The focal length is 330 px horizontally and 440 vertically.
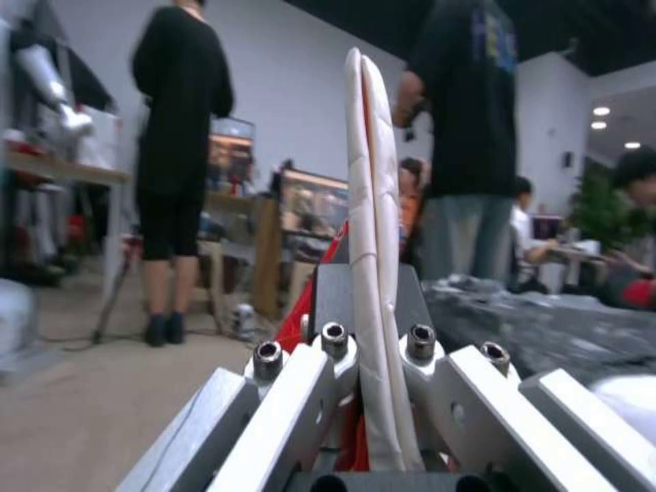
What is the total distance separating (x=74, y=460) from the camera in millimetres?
960

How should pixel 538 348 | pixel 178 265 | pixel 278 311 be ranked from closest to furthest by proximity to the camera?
pixel 538 348
pixel 178 265
pixel 278 311

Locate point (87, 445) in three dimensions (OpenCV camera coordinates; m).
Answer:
(-0.748, 0.462, 1.017)

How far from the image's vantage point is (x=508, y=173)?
1110mm

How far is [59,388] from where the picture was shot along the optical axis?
125.9cm

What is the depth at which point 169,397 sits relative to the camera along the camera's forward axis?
133.4 cm

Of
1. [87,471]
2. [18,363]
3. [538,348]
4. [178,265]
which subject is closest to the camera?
[538,348]

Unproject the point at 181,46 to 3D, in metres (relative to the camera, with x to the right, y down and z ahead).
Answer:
(-0.682, -0.687, 1.521)

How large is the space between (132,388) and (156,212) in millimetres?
645

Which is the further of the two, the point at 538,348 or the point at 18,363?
the point at 18,363

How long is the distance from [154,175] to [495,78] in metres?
1.46

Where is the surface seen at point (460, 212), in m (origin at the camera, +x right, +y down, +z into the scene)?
(0.442, -0.084, 1.130)

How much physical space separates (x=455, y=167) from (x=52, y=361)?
1.71 metres

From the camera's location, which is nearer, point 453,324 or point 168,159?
point 453,324

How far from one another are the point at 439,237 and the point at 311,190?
108.0cm

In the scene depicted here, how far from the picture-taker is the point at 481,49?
105.0 cm

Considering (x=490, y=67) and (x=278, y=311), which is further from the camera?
(x=278, y=311)

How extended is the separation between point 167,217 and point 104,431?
2.733 ft

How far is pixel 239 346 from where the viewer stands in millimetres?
1904

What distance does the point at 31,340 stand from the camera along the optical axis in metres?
1.38

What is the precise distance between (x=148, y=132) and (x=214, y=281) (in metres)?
0.88

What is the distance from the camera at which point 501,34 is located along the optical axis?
109.9cm

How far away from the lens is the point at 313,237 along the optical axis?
2090mm
